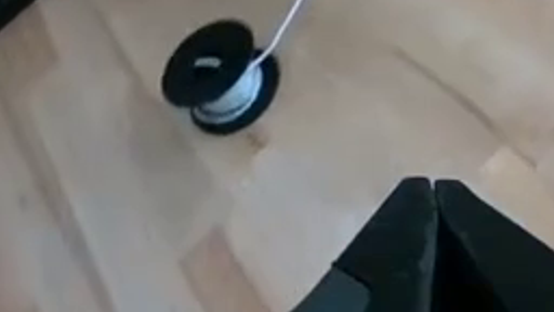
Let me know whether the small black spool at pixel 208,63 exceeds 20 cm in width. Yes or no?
no
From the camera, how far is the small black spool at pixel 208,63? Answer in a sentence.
Relative to the camera, the small black spool at pixel 208,63 sits at a depth of 43.7 cm.
